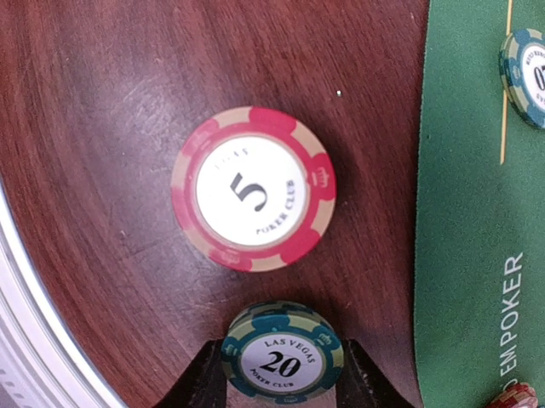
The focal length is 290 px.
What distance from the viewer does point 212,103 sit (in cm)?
8.6

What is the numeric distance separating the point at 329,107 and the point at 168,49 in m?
0.057

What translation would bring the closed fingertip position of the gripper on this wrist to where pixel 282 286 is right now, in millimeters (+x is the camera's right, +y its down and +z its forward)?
(0, -26, 2)

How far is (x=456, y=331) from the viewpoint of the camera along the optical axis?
0.306 feet

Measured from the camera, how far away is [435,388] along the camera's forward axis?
98 mm

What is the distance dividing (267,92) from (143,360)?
11.9 centimetres

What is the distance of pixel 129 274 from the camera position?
3.81 inches

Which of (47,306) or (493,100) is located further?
(47,306)

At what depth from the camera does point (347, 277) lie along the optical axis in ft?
0.306

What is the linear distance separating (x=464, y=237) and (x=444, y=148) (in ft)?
0.107

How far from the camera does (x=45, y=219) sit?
0.313 feet

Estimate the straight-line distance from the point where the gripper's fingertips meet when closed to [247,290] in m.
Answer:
0.027

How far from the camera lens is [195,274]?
95mm

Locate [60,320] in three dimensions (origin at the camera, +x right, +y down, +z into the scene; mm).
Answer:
(-104, 57, 103)

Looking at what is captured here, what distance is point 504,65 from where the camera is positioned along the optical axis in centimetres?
7.3

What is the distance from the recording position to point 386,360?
98 mm

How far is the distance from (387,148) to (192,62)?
6.9cm

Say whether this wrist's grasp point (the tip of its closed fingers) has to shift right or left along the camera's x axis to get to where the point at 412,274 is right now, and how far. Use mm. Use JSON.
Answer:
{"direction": "right", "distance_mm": 46}

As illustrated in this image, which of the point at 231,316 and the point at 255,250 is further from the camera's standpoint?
the point at 231,316

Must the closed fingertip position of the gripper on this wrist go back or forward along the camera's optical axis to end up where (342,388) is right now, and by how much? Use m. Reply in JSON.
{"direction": "back", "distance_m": 0.027}

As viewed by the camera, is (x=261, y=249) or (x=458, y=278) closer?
(x=261, y=249)

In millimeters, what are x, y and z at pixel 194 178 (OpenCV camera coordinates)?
(-19, -6, 66)

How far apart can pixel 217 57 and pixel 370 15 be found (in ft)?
0.173

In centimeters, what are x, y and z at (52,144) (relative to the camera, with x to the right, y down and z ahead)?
(-9.0, -2.3, 9.0)

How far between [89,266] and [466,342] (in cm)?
15.9
